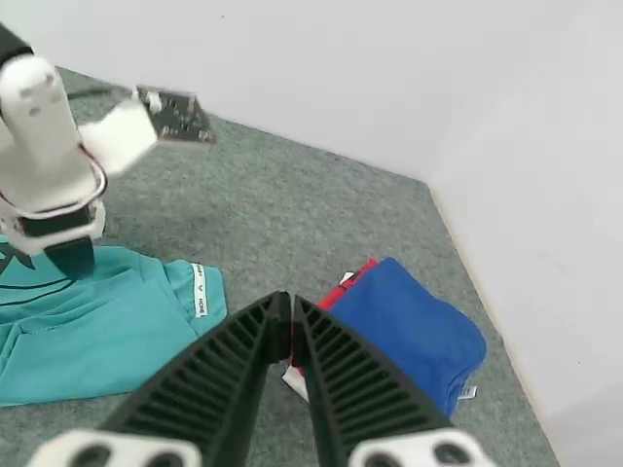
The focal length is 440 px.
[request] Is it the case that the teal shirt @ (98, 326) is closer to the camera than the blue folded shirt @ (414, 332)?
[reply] yes
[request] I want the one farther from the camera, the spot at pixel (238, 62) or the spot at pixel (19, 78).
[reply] the spot at pixel (238, 62)
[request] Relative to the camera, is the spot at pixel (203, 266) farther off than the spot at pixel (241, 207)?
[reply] no
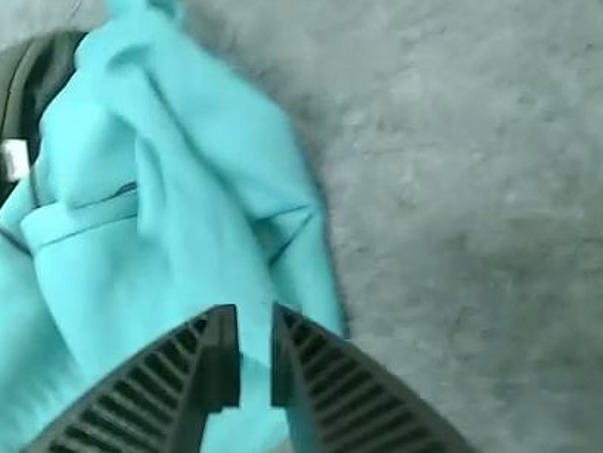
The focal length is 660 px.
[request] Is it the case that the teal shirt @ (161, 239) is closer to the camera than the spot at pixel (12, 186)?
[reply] yes
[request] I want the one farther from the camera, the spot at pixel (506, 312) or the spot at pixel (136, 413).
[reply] the spot at pixel (506, 312)
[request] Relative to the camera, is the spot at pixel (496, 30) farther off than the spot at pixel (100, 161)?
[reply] yes
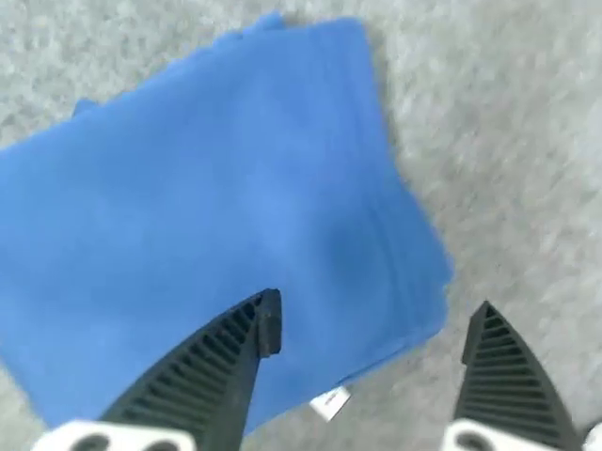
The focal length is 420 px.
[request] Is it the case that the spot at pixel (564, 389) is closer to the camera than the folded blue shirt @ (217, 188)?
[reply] no
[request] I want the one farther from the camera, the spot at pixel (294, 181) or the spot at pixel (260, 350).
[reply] the spot at pixel (294, 181)
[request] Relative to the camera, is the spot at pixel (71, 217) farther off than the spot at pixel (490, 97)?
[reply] no
